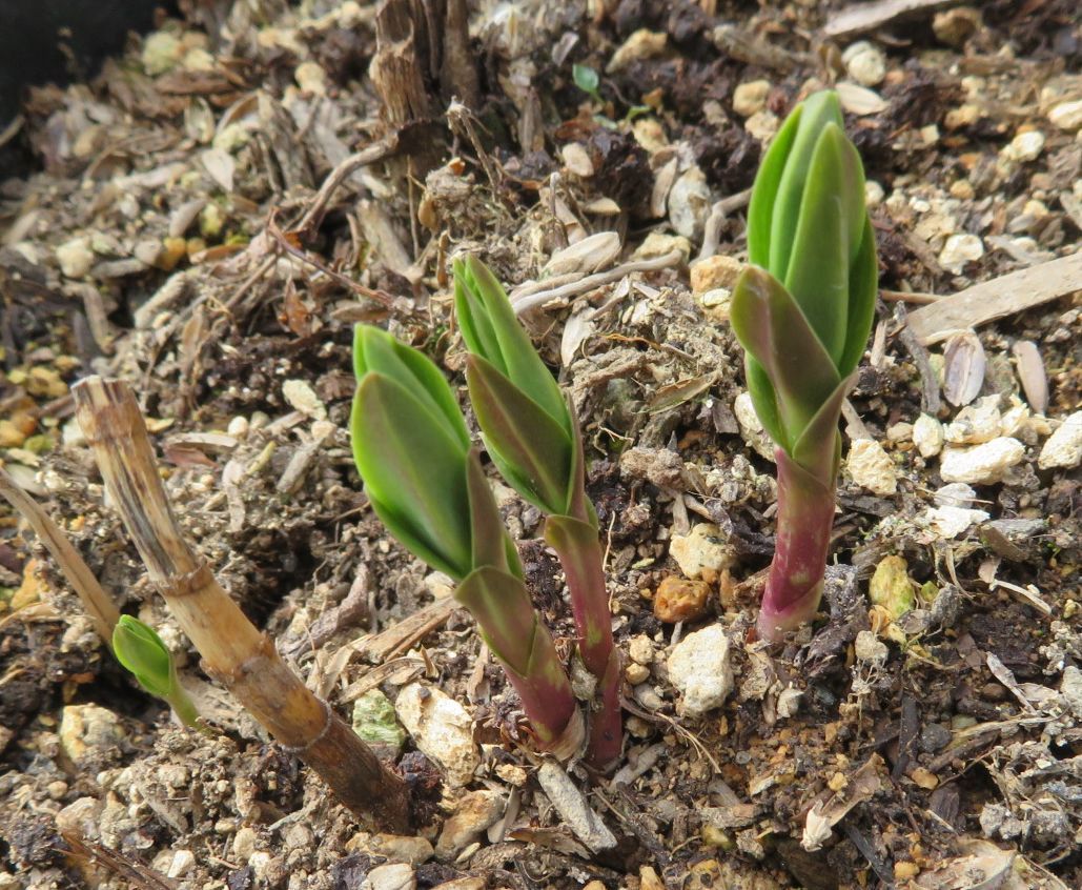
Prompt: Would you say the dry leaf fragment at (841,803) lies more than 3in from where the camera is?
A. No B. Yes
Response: B

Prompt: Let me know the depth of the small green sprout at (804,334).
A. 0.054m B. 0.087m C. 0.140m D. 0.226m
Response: C

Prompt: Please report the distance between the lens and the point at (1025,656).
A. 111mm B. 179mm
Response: B

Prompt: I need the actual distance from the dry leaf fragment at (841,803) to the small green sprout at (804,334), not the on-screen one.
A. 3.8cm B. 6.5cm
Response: B

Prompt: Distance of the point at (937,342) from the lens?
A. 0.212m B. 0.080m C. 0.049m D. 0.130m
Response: A

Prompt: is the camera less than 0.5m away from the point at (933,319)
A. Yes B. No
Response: A

